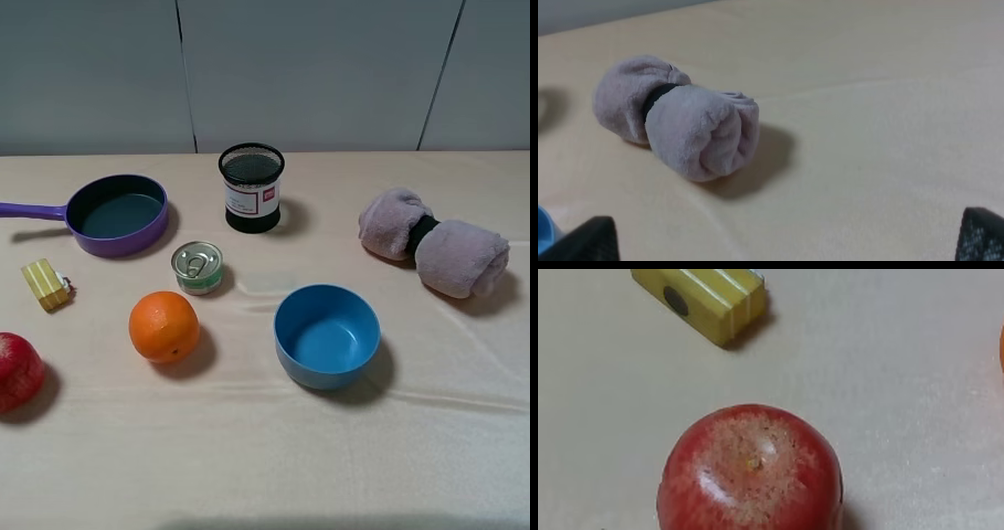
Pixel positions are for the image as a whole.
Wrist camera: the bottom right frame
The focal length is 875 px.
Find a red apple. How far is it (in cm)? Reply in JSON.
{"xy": [750, 506], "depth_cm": 31.2}
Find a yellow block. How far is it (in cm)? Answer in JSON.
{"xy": [699, 278], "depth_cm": 42.0}
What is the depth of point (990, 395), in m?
0.417
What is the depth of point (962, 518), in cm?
38.4
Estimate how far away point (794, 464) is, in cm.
32.1
